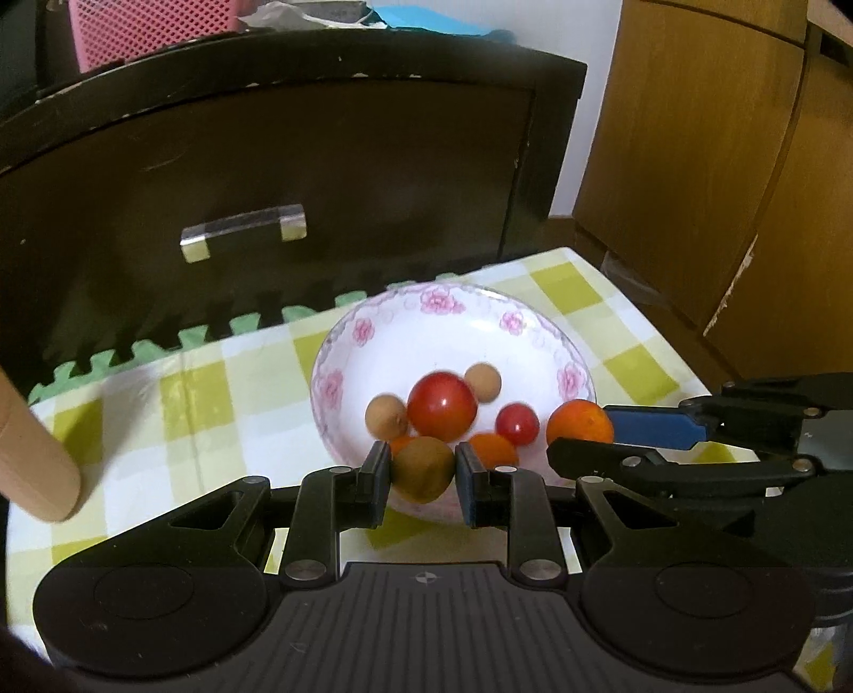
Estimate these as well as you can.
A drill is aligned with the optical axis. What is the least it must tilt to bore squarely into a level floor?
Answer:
41°
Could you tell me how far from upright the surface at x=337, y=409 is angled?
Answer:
45°
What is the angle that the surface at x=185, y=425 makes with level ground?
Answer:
0°
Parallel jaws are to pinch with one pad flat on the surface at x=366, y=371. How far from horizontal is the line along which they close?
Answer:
69°
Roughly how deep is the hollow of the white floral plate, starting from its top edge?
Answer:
2.9cm
